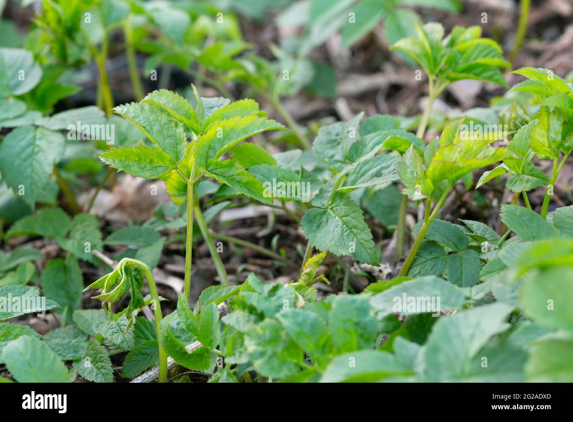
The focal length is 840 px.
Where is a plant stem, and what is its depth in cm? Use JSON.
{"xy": [404, 197], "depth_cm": 70.6}
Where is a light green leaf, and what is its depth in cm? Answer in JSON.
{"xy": [418, 292], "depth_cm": 51.2}
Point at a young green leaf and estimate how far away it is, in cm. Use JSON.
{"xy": [139, 161], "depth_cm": 57.3}
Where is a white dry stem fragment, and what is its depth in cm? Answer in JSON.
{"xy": [170, 360], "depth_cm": 60.4}
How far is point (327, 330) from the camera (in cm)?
50.4
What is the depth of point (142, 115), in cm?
57.9
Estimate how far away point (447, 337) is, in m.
0.46
